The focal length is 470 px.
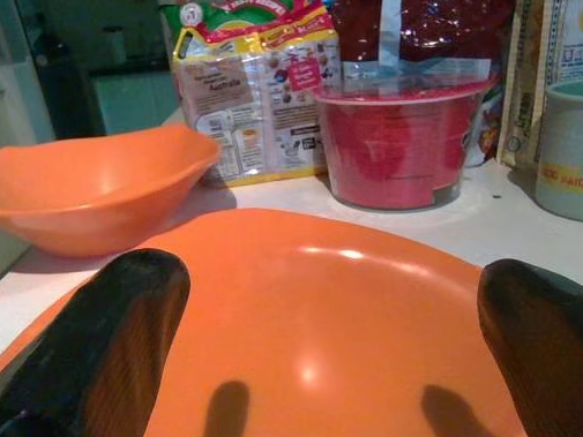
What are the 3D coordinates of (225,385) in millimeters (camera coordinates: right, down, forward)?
(-29, 72, 199)

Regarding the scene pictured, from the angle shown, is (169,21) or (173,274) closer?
(173,274)

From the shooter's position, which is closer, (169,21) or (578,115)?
(578,115)

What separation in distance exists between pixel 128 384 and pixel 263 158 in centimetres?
37.2

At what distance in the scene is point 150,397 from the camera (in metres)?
0.082

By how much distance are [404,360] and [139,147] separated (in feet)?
1.009

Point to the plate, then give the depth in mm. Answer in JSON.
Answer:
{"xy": [303, 339], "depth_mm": 223}

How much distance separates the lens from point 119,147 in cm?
41.2

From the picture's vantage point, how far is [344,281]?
0.848 ft

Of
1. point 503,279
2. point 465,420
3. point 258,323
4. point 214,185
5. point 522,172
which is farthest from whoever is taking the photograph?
point 214,185

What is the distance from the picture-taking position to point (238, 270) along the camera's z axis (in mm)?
280

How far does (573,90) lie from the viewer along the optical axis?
1.094ft

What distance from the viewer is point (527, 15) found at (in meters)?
0.371

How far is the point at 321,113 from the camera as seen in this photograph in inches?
13.88

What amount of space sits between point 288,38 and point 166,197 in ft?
0.641

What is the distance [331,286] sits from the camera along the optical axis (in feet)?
0.842

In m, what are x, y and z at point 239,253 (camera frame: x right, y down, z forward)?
(-0.033, 0.022, 0.293)

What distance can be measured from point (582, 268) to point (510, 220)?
0.072m
